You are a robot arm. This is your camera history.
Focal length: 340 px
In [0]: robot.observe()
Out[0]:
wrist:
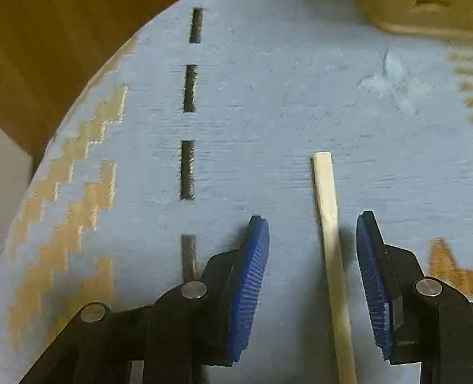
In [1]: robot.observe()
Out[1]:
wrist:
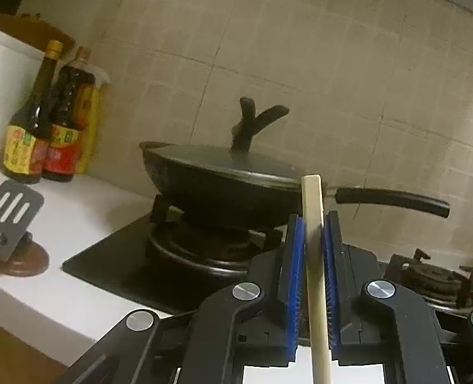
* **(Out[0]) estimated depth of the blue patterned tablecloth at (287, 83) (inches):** 6.0
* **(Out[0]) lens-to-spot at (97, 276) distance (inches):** 5.2
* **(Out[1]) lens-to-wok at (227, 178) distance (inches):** 16.8
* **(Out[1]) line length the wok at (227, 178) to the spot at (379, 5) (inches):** 27.2
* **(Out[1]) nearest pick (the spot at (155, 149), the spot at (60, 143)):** spot at (155, 149)
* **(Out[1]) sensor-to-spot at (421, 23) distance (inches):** 29.4
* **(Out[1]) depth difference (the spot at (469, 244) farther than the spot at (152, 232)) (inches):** 10.1
